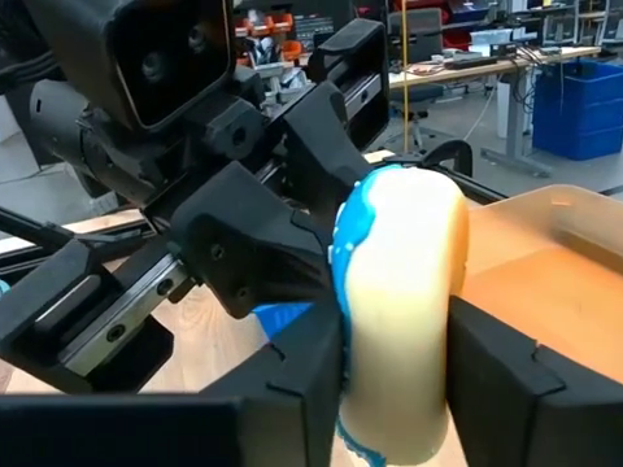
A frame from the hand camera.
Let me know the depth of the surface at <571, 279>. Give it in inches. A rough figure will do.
Looks like 15 in.

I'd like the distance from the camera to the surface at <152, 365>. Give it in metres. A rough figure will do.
The surface at <152, 365> sits about 0.15 m away.

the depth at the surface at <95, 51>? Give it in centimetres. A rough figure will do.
About 12 cm from the camera.

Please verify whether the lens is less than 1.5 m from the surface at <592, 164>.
No.

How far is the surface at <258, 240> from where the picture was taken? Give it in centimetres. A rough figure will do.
I'd say 13 cm.

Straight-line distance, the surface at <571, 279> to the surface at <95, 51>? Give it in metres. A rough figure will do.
Roughly 0.40 m in a straight line.

